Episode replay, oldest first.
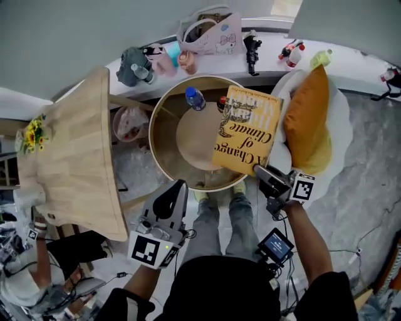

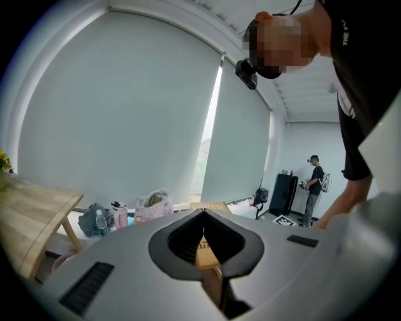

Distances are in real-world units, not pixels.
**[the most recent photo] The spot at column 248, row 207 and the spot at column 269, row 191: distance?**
82.8 cm.

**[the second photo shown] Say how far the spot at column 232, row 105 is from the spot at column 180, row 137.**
82.3 cm.

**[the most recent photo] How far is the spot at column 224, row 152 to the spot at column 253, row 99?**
122.0 cm.

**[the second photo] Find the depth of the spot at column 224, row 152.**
107.1 cm.

